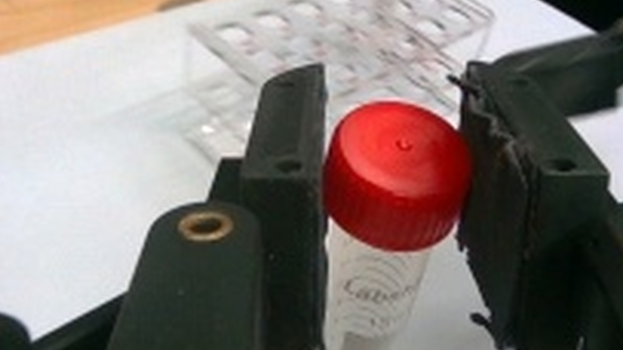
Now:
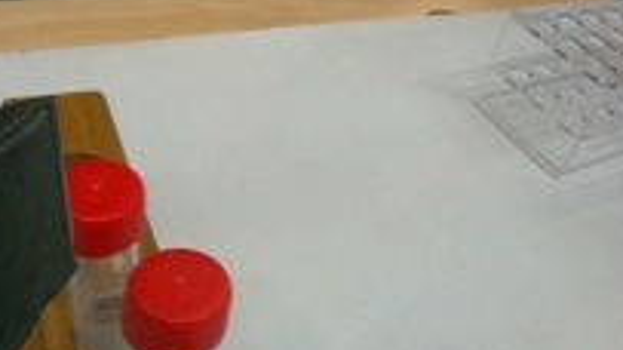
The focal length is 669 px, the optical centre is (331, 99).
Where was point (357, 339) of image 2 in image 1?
out of view
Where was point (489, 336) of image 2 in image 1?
out of view
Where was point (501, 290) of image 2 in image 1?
out of view
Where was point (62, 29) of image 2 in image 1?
out of view
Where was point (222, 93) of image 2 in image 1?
out of view
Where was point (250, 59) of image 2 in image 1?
out of view
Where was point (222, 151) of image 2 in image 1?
out of view
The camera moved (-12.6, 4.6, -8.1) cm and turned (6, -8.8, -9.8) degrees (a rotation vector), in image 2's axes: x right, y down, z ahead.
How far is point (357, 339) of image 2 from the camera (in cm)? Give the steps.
Same point in image 1: out of view, so can't triangulate
Depth by eye ≈ 28.5 cm
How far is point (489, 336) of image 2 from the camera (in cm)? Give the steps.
Same point in image 1: out of view, so can't triangulate
Depth by eye ≈ 30.0 cm
